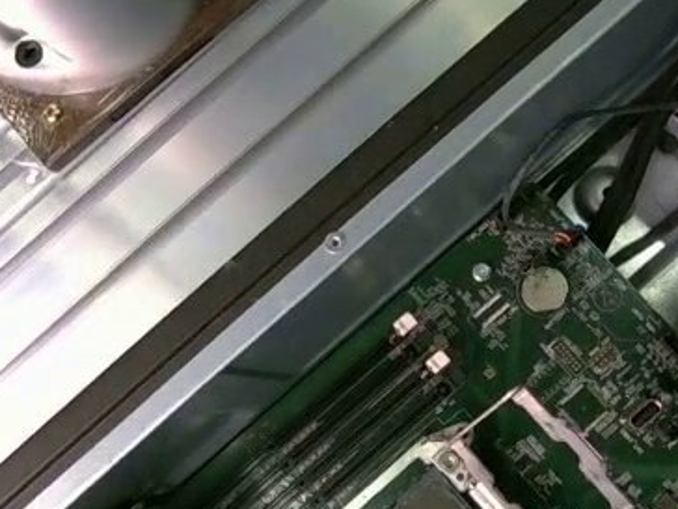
The estimated depth of point (10, 38) from the camera is 35 centimetres.
The estimated depth of point (397, 271) from the camera is 29 centimetres.
The estimated depth of point (554, 293) from the camera is 30 centimetres.
The estimated depth of point (462, 504) from the camera is 30 centimetres.
The estimated depth of point (587, 250) from the camera is 31 centimetres.
The estimated depth of point (334, 263) from the camera is 18 centimetres.
